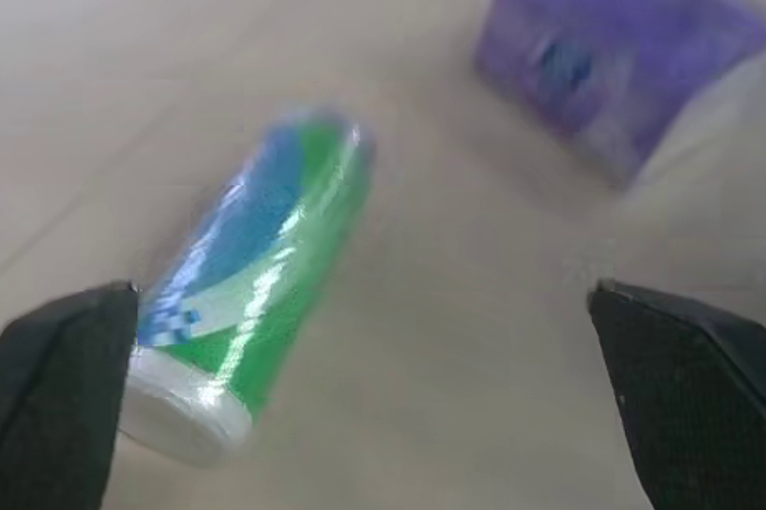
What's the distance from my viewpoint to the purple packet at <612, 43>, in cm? Approximately 27.4 cm.
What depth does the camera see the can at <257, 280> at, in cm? Approximately 21.2 cm.
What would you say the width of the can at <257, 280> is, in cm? Approximately 4.7 cm.
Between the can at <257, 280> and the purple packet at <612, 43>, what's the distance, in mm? Approximately 187 mm.
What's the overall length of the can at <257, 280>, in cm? Approximately 14.2 cm.
